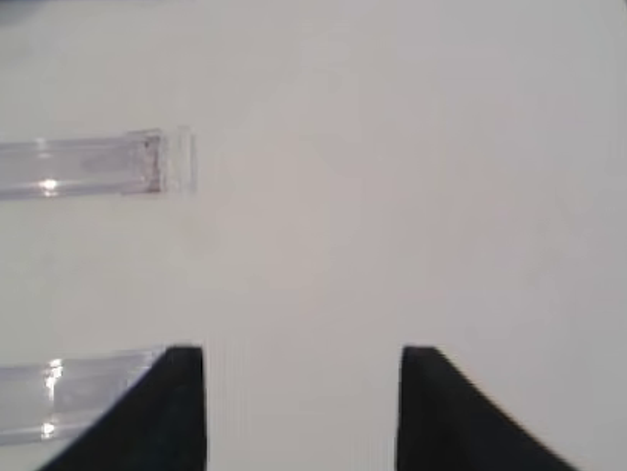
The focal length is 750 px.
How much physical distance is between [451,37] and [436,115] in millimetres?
65

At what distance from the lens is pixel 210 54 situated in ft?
1.444

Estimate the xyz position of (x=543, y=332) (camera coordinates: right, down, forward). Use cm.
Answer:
(10.7, 4.5, 35.1)

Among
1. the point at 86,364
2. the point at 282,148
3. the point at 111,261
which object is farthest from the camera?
the point at 282,148

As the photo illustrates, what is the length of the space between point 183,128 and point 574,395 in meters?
0.239

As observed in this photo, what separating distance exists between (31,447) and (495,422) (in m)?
0.264

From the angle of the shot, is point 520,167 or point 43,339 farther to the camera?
point 520,167

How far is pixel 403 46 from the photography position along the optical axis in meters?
0.453

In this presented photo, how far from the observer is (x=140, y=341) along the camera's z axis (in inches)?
13.27

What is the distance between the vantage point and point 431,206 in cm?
38.8

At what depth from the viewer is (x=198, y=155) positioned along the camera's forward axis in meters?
0.398

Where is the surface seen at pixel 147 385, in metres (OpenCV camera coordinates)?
(-0.022, 0.020, 0.101)

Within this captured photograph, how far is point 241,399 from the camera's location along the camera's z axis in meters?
0.324

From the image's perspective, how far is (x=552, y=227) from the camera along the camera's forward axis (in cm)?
38.5

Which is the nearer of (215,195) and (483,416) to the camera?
(483,416)

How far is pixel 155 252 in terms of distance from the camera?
364 millimetres

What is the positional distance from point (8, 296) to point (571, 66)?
33.7 cm

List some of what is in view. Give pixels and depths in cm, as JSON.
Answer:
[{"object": "lettuce rack", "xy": [37, 398], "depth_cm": 32.0}]
